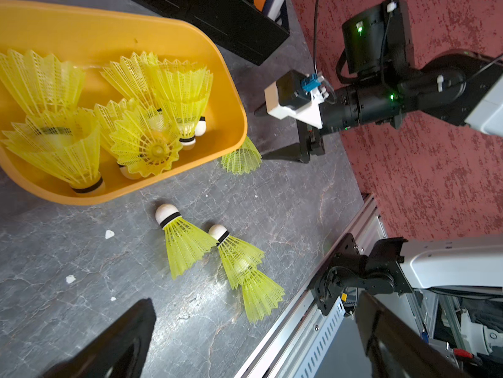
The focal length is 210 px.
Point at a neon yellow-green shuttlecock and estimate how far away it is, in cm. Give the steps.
Pixel: (240, 162)
Edge pixels: (229, 171), (256, 148)
Size in the image = √((256 − 229)² + (171 − 148)²) = 35 px
Physical size ≈ 5.9 cm
Depth = focal length × physical size ÷ size in the image = 210 × 5.9 ÷ 35 = 35.4 cm
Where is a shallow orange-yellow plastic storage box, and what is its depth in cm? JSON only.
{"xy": [87, 37], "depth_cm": 21.8}
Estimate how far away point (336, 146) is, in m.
0.60
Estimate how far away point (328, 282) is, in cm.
42.9
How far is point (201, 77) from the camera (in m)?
0.24
